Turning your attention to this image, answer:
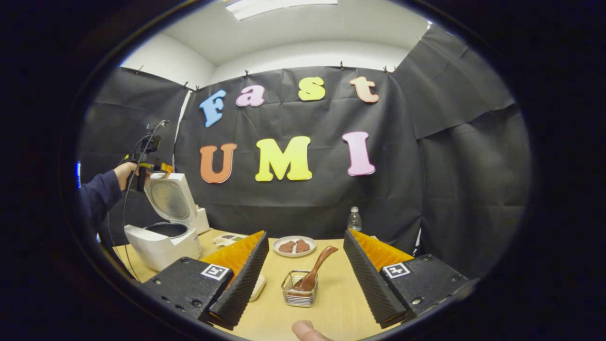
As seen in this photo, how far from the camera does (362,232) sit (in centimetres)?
79.4

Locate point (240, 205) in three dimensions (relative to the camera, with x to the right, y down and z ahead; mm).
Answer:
(-387, 244, 872)

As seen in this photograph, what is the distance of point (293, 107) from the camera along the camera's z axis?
3.025ft

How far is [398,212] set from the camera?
775mm

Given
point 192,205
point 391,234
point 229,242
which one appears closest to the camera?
point 192,205

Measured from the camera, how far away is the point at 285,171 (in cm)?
88.8

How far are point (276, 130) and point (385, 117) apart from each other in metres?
0.71

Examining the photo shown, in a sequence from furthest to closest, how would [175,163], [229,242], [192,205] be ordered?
[175,163], [229,242], [192,205]

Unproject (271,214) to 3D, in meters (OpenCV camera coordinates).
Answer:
(-0.187, 0.296, 0.852)

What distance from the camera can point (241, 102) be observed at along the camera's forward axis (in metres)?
0.95

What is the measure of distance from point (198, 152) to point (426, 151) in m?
1.54

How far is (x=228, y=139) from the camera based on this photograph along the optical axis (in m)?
0.93

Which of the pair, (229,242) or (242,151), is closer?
(229,242)

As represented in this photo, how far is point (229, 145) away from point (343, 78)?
979 mm

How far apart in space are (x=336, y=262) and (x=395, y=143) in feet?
2.67

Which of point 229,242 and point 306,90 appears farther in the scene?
point 306,90

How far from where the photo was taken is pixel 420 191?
0.76 metres

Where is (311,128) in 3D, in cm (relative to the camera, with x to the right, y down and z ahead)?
(5.1, -29.3, 90.8)

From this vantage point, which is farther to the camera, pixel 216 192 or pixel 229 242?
pixel 216 192

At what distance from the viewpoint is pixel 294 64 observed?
0.95 metres

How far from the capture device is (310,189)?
85.2 centimetres

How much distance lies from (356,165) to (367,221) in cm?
38.4

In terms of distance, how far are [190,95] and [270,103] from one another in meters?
0.87
